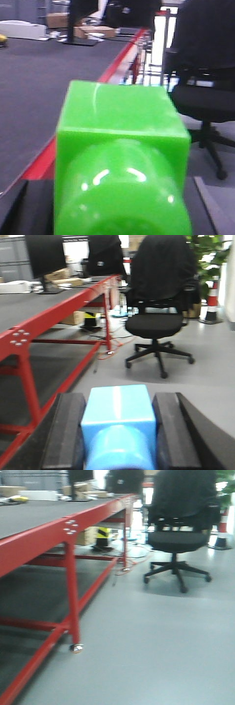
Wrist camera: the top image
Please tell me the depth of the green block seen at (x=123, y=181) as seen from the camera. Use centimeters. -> 7.8 centimeters
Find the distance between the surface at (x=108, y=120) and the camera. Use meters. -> 0.098 meters
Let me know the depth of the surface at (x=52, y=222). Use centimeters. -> 9.5 centimeters
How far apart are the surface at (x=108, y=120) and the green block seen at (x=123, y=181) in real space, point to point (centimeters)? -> 2.5 centimeters
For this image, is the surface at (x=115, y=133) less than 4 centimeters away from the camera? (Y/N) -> N
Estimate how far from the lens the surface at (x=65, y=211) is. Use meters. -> 0.080 meters
